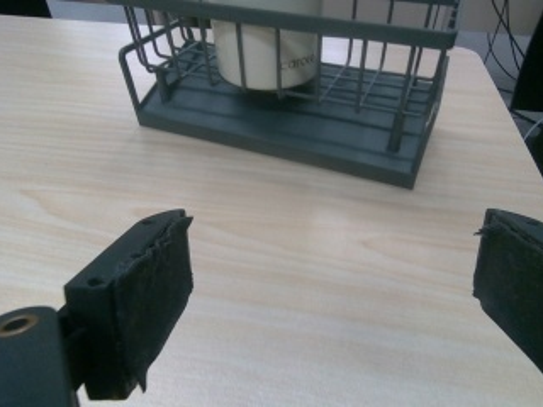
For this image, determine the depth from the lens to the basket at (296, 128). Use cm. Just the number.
28.2
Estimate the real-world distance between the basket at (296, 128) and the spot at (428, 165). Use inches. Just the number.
4.1
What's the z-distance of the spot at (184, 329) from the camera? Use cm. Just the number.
18.4
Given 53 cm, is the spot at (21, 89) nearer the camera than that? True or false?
True.
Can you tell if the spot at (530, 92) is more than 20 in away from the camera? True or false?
True.
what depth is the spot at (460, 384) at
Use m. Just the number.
0.158
